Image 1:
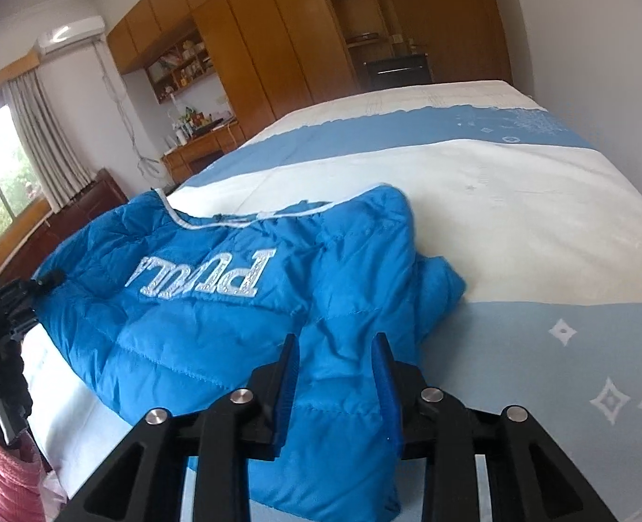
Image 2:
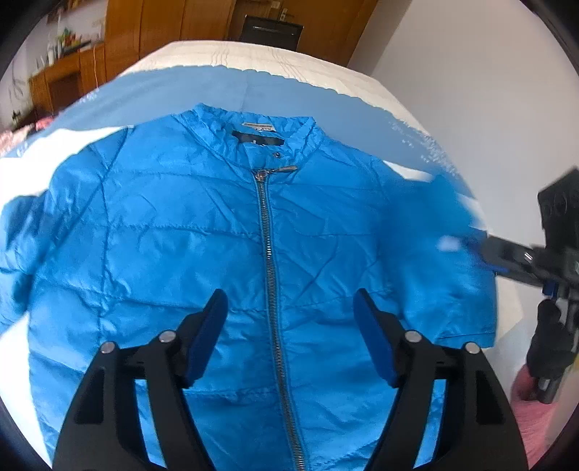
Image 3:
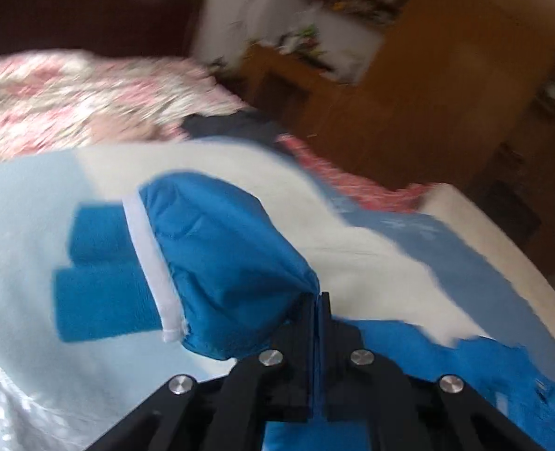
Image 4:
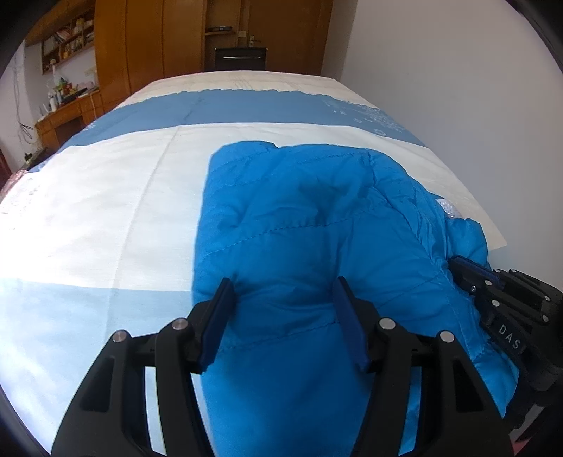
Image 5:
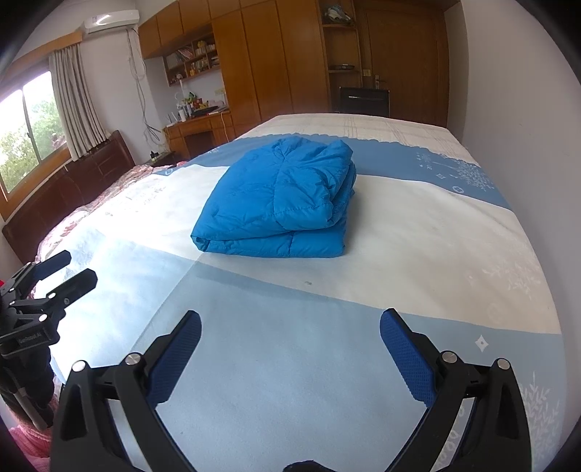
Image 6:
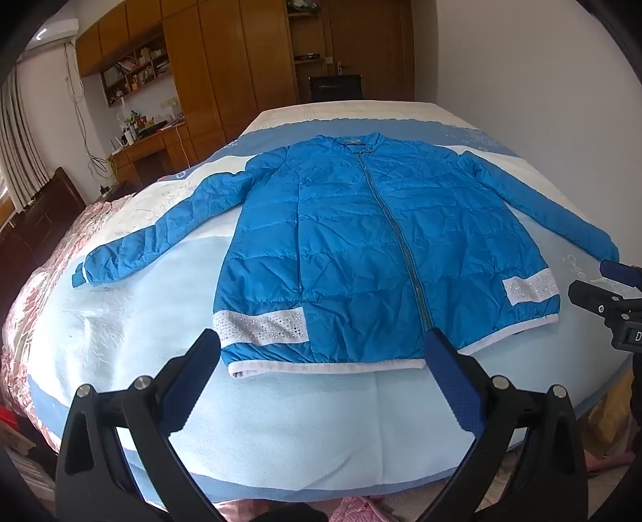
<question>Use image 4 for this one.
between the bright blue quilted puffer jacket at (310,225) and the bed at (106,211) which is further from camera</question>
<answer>bed</answer>
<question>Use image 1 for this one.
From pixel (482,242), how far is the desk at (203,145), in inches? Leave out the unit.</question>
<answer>114.1</answer>
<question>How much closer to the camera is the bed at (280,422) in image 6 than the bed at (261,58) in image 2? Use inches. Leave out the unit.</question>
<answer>13.4</answer>
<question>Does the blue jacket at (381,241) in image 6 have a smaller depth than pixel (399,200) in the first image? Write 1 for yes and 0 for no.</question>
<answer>0</answer>
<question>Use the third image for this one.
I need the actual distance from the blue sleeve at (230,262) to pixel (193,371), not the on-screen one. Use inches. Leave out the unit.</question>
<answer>5.7</answer>
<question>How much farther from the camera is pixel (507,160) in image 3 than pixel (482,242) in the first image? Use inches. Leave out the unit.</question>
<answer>55.2</answer>
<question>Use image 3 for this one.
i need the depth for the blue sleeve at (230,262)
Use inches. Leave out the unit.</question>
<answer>4.4</answer>
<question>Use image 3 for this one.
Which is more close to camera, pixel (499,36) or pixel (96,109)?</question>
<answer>pixel (96,109)</answer>
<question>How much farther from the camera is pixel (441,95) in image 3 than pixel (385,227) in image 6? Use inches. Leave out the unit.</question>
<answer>50.9</answer>
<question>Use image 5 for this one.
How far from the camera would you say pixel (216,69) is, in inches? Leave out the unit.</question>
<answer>84.0</answer>
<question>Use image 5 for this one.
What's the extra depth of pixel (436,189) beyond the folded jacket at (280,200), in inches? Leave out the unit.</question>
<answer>5.0</answer>
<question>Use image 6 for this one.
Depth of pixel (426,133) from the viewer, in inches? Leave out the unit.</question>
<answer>26.5</answer>
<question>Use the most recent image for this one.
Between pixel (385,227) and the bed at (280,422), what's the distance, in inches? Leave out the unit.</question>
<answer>10.2</answer>
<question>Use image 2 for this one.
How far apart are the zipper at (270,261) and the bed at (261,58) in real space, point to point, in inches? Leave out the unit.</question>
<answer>27.0</answer>
